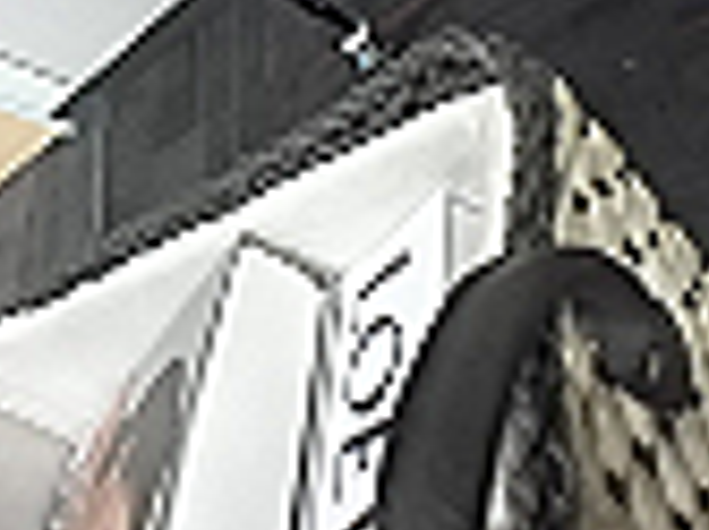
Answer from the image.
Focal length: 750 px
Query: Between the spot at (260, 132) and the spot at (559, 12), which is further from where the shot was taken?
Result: I'd go with the spot at (260, 132).
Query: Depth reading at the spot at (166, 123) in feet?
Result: Roughly 6 ft.
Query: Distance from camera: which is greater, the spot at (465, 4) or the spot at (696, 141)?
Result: The spot at (465, 4) is farther.
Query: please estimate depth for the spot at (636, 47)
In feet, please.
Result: 3 ft from the camera.
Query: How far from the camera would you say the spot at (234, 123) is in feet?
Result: It's 5 ft away.
